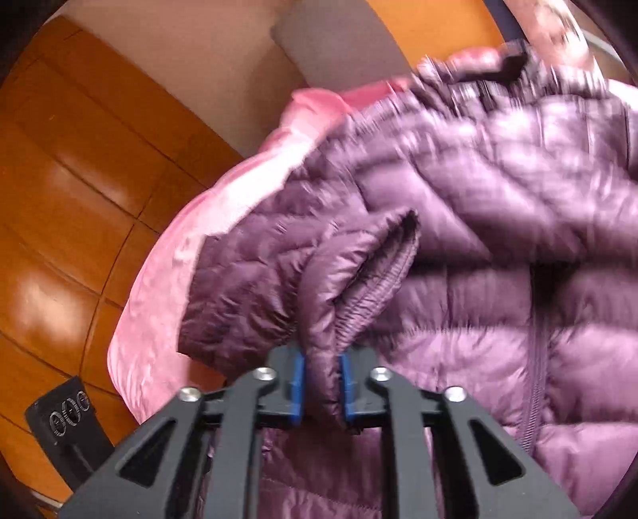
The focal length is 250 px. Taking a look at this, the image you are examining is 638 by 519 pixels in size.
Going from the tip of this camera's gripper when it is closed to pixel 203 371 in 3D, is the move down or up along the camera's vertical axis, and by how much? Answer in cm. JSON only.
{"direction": "down", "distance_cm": 9.3}

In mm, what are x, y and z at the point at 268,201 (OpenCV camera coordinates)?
(-57, -76, 266)

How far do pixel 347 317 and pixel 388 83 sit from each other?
2.774 ft

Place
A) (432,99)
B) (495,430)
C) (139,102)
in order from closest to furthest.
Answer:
(495,430)
(432,99)
(139,102)

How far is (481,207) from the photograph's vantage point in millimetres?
112

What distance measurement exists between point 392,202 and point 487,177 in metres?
0.07

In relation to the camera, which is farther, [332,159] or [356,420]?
[332,159]

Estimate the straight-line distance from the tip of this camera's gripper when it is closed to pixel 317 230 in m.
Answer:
0.07

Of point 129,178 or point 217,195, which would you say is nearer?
point 217,195

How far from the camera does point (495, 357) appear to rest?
0.276 ft

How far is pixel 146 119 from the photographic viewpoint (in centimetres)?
90.4

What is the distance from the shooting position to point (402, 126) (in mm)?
199

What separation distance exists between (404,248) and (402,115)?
0.583 ft

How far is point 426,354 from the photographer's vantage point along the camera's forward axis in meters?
0.10

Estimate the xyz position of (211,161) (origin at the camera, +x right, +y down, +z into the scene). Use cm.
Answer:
(-63.3, -63.0, 125.7)

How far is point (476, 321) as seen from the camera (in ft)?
0.32

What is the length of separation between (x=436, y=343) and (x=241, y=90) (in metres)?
1.40

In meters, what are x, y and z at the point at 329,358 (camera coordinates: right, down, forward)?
(0.004, 0.035, 0.091)

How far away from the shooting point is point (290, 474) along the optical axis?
99 mm

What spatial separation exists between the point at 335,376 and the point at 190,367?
0.934 feet

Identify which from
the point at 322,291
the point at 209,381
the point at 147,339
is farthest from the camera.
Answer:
the point at 147,339

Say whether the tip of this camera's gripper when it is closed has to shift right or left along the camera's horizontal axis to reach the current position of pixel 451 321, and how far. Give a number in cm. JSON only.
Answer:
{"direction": "right", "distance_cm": 6.4}

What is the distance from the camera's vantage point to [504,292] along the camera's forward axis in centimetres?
9.4

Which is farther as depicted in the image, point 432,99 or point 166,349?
point 166,349

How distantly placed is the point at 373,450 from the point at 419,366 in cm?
4.5

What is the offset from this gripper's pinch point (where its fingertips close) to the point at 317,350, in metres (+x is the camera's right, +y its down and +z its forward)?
(-0.001, -0.005, -0.037)

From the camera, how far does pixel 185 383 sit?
27.5 cm
